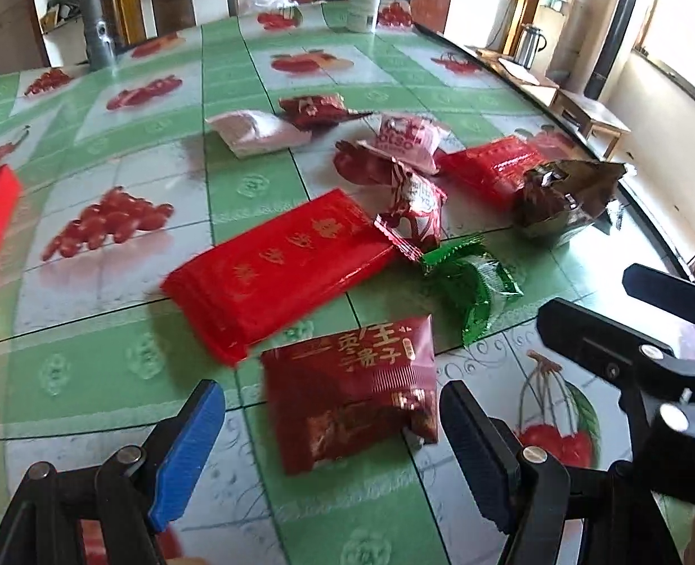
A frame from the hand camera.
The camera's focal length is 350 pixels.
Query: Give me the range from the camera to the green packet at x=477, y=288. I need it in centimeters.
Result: 14.9 cm.
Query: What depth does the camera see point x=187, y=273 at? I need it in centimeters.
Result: 14.5 cm.
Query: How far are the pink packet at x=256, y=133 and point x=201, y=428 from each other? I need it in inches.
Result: 6.9 in.
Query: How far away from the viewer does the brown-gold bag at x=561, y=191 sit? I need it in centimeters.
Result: 16.9 cm.
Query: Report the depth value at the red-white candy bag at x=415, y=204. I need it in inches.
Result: 6.5 in.
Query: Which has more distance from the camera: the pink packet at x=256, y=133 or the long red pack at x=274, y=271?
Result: The pink packet.
